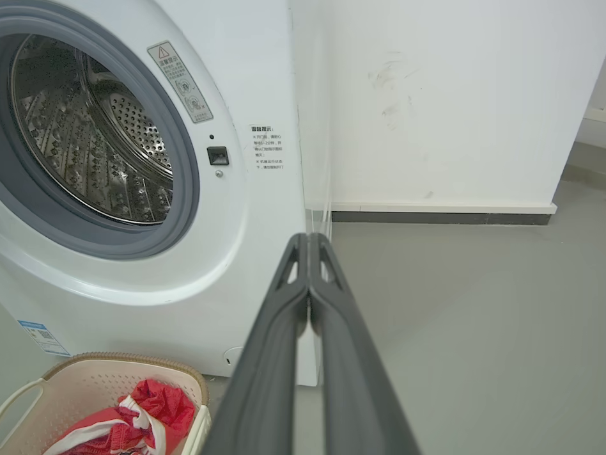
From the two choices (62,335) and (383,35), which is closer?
(62,335)

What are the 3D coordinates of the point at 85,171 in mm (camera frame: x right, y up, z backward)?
(-485, 124, -695)

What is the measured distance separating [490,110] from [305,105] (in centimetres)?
69.2

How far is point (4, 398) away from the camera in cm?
62.4

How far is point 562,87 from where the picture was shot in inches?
29.93

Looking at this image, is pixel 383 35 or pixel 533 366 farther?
pixel 383 35

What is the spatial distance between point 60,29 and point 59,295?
0.430 m

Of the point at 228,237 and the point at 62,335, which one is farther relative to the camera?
the point at 62,335

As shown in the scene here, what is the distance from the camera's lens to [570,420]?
20.84 inches

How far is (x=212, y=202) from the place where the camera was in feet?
1.322

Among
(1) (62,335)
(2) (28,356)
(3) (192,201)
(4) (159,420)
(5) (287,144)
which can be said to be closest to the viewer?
(5) (287,144)

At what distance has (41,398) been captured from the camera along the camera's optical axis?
0.498m

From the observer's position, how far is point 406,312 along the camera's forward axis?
0.754m

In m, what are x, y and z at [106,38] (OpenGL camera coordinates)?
(-0.196, 0.189, -0.307)

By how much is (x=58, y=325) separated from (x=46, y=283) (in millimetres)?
127

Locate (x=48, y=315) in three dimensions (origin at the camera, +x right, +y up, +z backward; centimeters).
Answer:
(-47.6, -16.5, -58.1)

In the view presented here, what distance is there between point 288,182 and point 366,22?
0.619 m

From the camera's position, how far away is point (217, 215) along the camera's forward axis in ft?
1.358

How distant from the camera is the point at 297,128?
1.034ft

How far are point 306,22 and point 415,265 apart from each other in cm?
70.7

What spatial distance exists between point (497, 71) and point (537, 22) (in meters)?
0.123

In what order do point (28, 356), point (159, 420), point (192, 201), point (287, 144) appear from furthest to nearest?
point (28, 356) → point (159, 420) → point (192, 201) → point (287, 144)

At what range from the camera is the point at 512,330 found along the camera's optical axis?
2.263 feet
